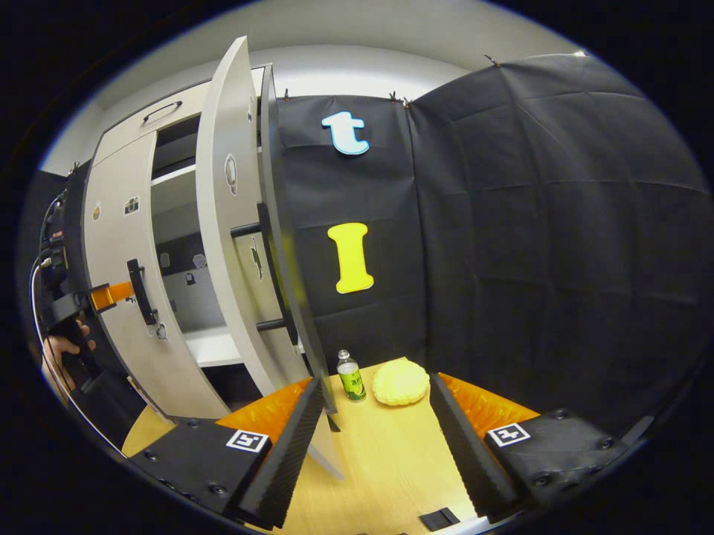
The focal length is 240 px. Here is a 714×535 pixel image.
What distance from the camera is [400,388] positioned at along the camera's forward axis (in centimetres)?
49.8

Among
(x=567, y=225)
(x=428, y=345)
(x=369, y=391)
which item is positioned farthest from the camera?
(x=428, y=345)

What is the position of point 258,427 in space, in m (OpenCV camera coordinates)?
(-0.047, 0.082, 0.078)

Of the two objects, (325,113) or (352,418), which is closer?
(352,418)

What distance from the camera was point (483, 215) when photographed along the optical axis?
64.7 centimetres

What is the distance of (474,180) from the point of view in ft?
2.10

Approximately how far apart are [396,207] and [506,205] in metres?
0.37

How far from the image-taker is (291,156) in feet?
2.23

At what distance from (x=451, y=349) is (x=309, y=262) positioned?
2.126ft

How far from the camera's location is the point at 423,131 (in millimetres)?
755

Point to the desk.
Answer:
[383, 461]

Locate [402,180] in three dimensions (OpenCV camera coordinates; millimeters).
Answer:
(160, -353, 790)

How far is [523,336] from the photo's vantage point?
1.907ft

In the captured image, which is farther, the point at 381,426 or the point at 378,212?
the point at 378,212

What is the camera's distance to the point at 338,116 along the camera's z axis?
709 millimetres

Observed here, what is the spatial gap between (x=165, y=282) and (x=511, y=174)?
1035 millimetres

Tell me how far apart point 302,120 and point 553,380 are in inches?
51.28

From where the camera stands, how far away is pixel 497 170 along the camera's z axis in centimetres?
56.6
